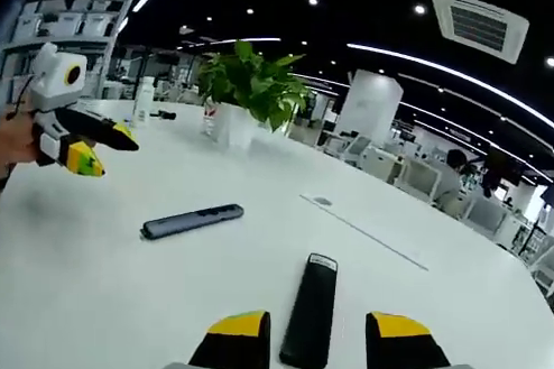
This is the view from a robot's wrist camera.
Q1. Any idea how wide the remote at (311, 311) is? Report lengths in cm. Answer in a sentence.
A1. A grasp on the remote at (311, 311) requires a jaw opening of about 3.7 centimeters.

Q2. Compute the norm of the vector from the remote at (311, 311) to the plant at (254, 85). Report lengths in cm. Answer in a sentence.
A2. The remote at (311, 311) and the plant at (254, 85) sit about 54.9 centimeters from each other.

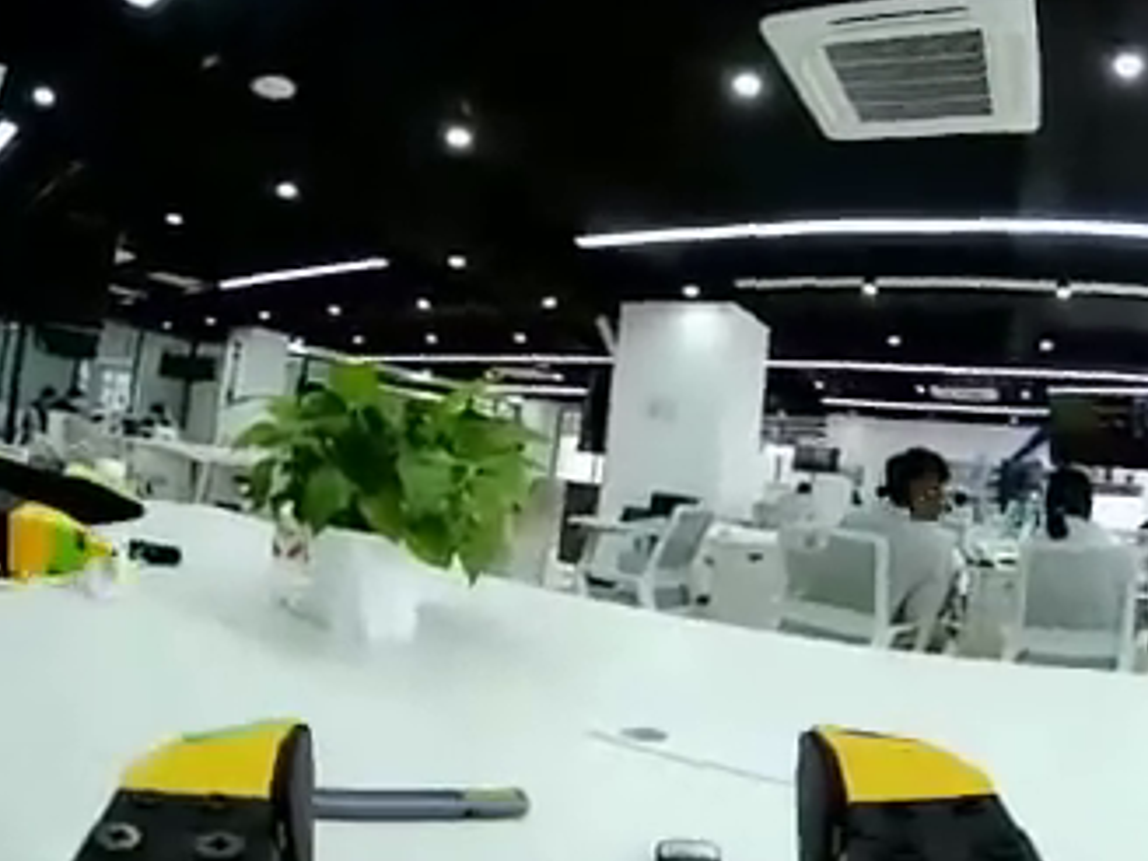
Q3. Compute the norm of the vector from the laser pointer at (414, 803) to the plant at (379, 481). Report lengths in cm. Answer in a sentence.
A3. The laser pointer at (414, 803) and the plant at (379, 481) sit about 45.1 centimeters from each other.

